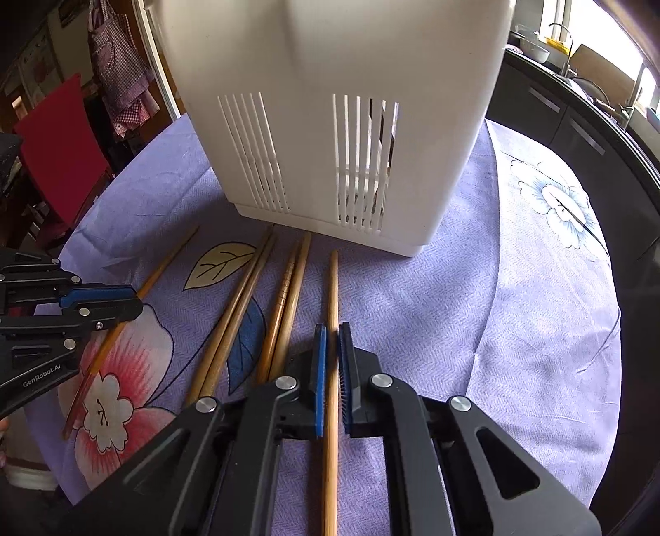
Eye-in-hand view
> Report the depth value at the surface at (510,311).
0.127m
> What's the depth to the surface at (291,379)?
0.081m
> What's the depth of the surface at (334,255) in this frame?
0.151m
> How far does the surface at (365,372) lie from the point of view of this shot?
0.088m
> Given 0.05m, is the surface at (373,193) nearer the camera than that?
No
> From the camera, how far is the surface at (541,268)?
0.139m
